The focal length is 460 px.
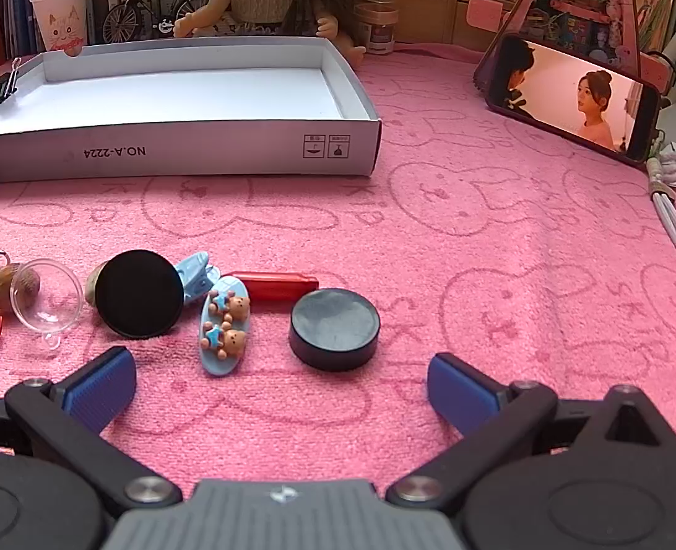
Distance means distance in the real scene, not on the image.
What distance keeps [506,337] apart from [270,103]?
261 millimetres

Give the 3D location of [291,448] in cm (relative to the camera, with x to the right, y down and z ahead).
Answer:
(-1.4, 5.5, 13.9)

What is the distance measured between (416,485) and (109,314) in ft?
0.441

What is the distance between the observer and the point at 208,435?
5.46 inches

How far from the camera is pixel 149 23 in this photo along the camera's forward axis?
508 millimetres

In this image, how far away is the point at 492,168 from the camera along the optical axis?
30.5cm

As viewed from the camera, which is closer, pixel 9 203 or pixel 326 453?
pixel 326 453

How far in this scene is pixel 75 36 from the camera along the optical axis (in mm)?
450

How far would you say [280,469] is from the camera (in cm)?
13.3

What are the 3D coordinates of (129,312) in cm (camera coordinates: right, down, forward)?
(-7.6, 1.5, 15.7)

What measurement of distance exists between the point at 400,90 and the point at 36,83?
14.30 inches

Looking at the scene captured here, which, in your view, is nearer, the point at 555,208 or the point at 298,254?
the point at 298,254

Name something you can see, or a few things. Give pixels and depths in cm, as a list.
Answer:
- phone [576, 96]: 36.1 cm
- blue bear hair clip [225, 332]: 16.0 cm
- toy bicycle [152, 7]: 50.3 cm

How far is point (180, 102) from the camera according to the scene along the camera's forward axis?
0.339 m

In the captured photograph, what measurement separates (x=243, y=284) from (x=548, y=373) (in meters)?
0.129

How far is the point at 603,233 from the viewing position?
25.5cm

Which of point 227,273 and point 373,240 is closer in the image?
point 227,273

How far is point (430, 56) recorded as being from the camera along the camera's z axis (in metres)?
0.544
